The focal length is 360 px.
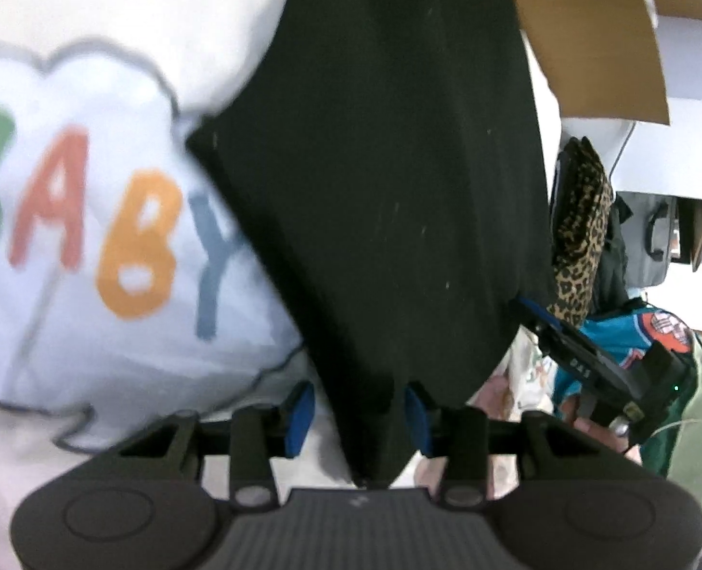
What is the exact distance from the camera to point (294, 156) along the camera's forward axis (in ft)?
0.431

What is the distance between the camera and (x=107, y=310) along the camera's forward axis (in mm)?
95

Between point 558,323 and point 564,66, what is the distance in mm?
395

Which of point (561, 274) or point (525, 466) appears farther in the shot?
point (561, 274)

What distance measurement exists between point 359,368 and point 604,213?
0.473m

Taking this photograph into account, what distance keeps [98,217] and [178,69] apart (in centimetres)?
5.8

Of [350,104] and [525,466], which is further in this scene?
[350,104]

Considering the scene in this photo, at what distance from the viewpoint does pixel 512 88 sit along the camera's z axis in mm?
278

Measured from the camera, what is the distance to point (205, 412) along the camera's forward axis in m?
0.122

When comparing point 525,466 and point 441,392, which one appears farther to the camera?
point 441,392

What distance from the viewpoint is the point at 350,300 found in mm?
158

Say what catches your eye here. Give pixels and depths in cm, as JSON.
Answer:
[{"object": "black garment", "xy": [376, 184], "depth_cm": 16.3}, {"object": "teal shirt", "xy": [623, 338], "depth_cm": 48.9}]

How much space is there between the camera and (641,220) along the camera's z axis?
696 mm

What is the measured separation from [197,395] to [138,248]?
2.26 inches

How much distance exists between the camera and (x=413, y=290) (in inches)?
7.55

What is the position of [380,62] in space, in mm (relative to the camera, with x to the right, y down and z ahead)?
(13, -109, 149)

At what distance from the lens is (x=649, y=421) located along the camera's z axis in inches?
9.10

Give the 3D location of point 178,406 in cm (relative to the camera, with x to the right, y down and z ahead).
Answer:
(-6.3, 4.3, 11.3)
